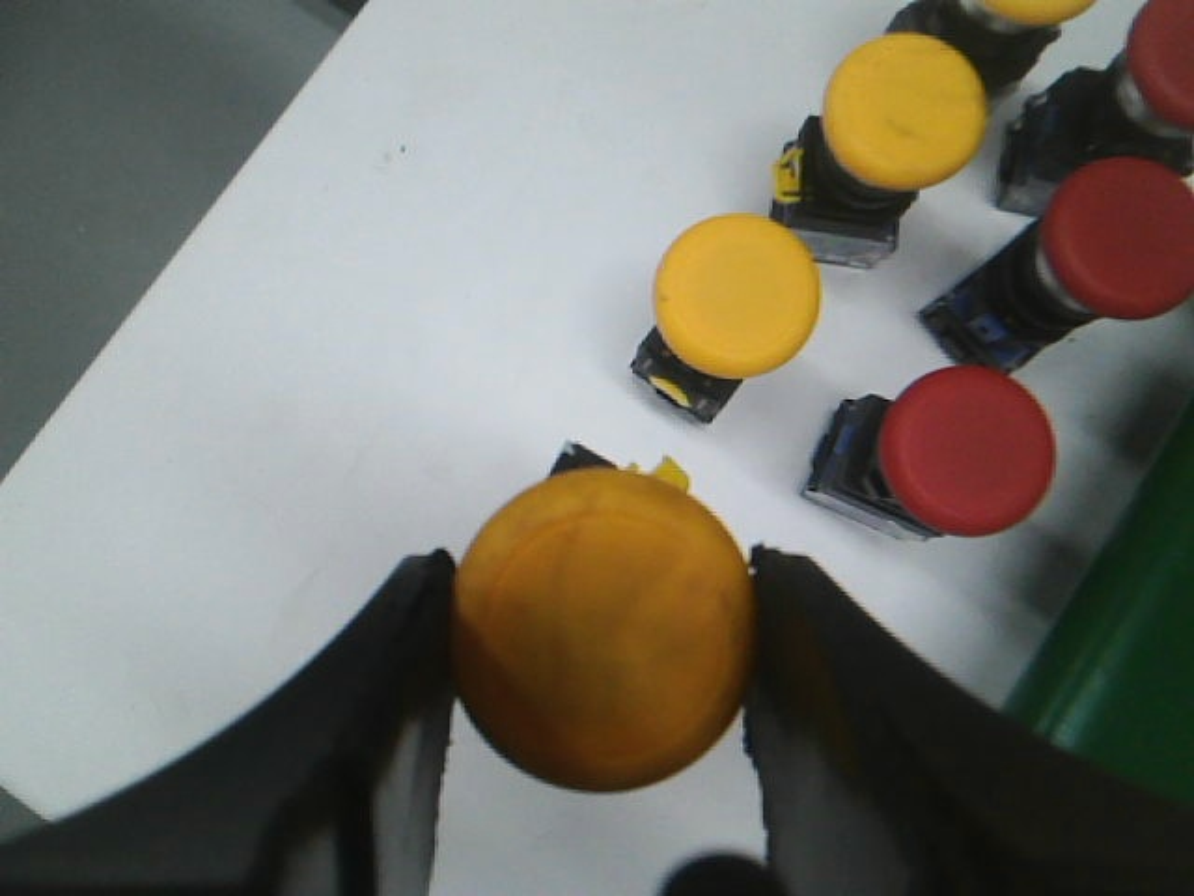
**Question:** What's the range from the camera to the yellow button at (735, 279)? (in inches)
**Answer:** about 8 in

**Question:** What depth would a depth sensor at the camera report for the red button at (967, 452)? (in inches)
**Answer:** about 8 in

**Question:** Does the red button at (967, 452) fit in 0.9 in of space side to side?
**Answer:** no

